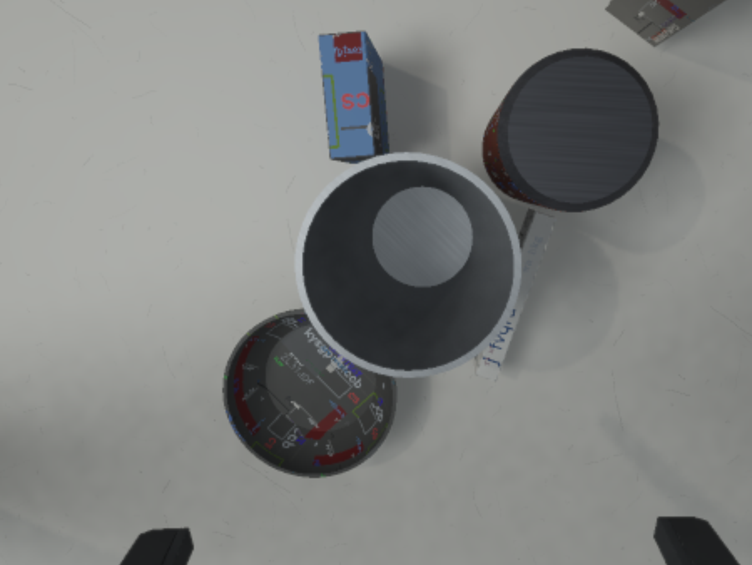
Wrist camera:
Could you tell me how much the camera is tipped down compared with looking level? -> 78 degrees.
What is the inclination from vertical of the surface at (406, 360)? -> 0 degrees.
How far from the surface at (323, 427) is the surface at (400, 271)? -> 0.118 meters.
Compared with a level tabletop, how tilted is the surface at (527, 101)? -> 1 degree.
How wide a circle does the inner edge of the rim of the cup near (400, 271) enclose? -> 0.086 meters.
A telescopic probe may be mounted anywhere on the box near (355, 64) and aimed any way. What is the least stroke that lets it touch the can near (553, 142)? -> 0.057 meters.
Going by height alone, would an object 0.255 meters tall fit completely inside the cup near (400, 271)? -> No.
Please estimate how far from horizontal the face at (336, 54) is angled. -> 0 degrees.
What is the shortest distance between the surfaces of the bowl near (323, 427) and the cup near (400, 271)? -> 0.020 meters.
